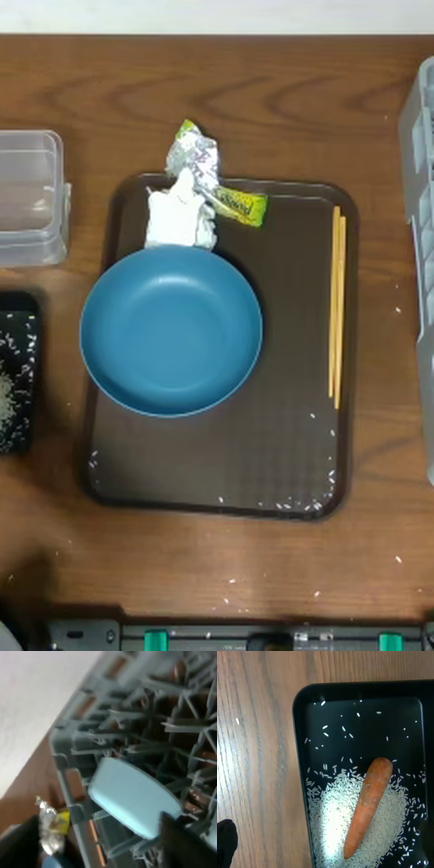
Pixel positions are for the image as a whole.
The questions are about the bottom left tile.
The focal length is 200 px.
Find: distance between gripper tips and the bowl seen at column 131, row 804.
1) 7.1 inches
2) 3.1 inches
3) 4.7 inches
3

